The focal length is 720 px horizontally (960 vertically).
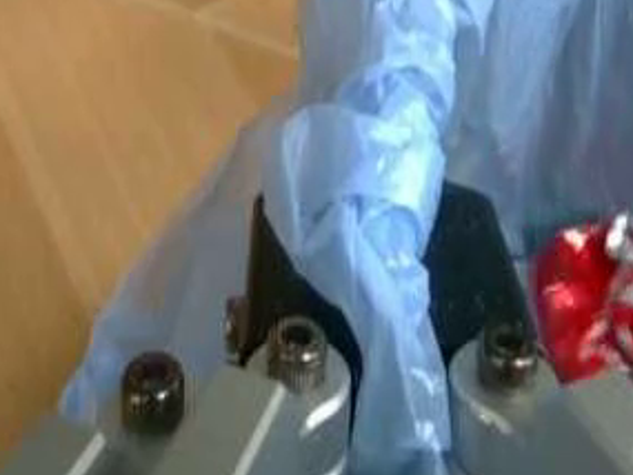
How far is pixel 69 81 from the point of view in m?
0.45

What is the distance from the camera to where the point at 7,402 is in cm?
35.8

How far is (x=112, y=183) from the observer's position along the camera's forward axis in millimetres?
422

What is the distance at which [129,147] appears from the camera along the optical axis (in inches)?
17.14

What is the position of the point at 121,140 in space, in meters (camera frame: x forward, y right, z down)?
(0.436, -0.120, -0.045)

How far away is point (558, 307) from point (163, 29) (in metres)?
0.33

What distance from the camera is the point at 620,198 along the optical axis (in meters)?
0.25

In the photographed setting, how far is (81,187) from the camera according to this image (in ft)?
1.36

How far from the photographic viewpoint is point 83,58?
0.45 m

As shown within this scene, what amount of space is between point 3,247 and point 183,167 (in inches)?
4.27

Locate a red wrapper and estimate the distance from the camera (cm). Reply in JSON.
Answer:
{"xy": [605, 305], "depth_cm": 23.0}

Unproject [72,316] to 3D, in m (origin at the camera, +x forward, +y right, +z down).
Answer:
(0.383, -0.130, 0.031)

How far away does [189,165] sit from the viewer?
1.447 ft

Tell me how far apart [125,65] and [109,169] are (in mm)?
64
